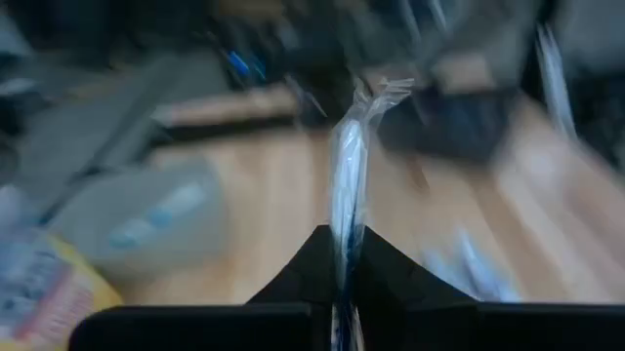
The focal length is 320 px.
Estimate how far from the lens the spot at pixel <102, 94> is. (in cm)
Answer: Roughly 331.9 centimeters.
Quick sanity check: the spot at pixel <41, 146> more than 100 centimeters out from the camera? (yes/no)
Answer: Yes.
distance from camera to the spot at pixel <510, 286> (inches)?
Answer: Roughly 12.6 inches.
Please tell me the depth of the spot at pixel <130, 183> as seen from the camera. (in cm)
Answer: Roughly 46.0 centimeters.
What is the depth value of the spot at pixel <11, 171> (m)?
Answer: Roughly 2.383 meters.
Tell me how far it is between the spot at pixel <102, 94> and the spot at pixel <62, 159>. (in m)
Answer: Roughly 1.226 meters.
